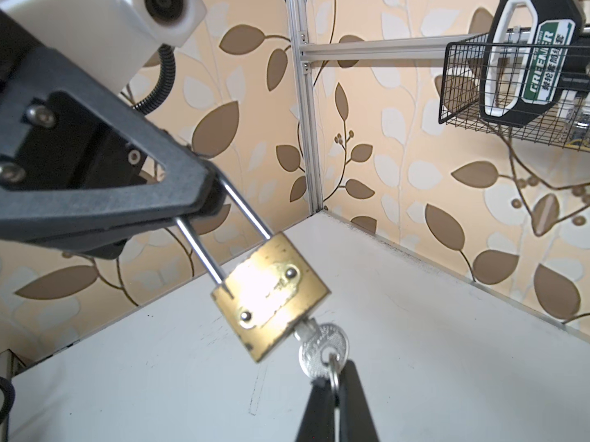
Find the distance between the point at (110, 399) and the point at (17, 133).
(A) 119 millimetres (B) 192 millimetres (C) 498 millimetres (D) 309 millimetres

C

In the actual world, the point at (167, 400) is how far from the point at (374, 140)?
(A) 1286 millimetres (B) 888 millimetres (C) 1863 millimetres (D) 613 millimetres

D

What's the spatial distance between the point at (329, 44) and the point at (466, 263)?
(A) 568 millimetres (B) 920 millimetres

A

